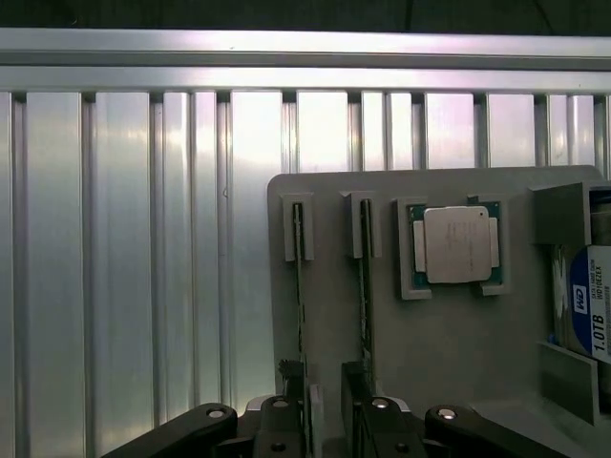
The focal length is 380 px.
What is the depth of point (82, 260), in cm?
22.1
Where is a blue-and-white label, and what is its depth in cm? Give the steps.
Pixel: (590, 267)
Opposite edges: (589, 247), (589, 352)
Apparent size = 352 - 247 = 105 px
Actual size ~ 5.6 cm
Depth = focal length * actual size / apparent size = 380 * 5.6 / 105 = 20.3 cm
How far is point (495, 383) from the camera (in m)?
0.225
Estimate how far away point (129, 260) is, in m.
0.223
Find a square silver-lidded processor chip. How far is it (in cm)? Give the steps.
Pixel: (456, 231)
Opposite edges: (455, 206), (459, 282)
Apparent size = sqrt((459 - 455)**2 + (282 - 206)**2) = 76 px
Actual size ~ 4.3 cm
Depth = focal length * actual size / apparent size = 380 * 4.3 / 76 = 21.5 cm
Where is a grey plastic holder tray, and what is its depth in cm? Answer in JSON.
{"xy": [456, 343], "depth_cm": 22.3}
